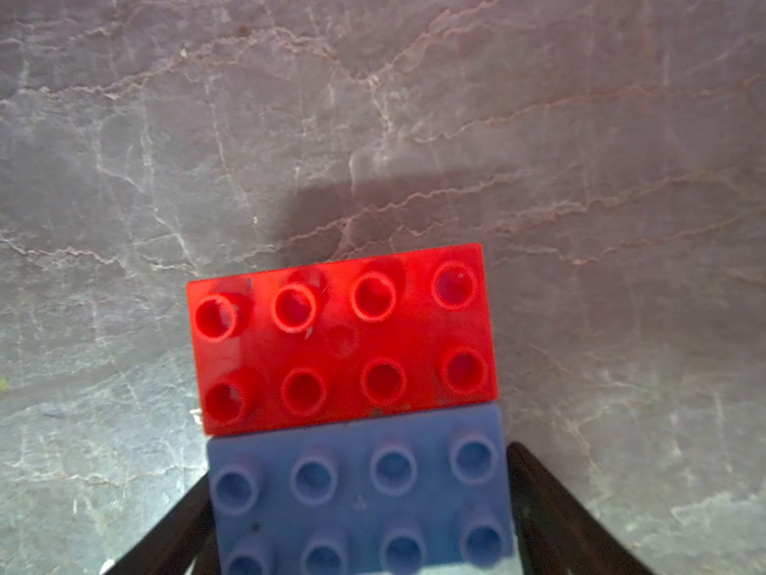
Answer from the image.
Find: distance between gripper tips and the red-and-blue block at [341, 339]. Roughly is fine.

5 cm in a straight line.

